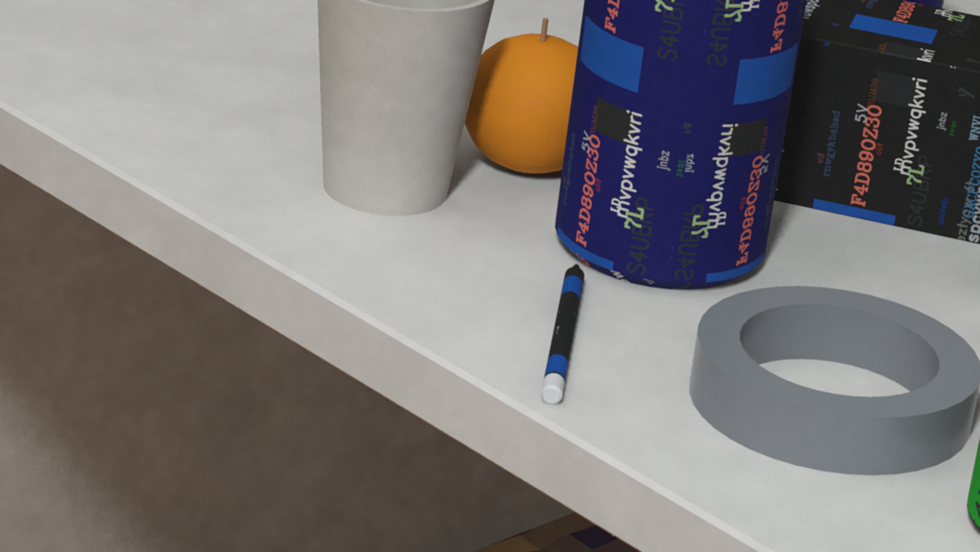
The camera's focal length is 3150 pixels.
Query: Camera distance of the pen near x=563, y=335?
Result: I'd estimate 1.21m.
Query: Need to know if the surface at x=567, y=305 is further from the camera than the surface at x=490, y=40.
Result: No
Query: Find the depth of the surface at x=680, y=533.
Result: It's 1.12m away.
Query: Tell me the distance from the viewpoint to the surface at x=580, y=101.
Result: Depth: 1.26m.
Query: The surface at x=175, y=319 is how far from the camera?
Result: About 1.99m from the camera.
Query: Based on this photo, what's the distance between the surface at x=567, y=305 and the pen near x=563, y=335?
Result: ~0.03m
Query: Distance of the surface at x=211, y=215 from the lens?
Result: 1.29m from the camera.
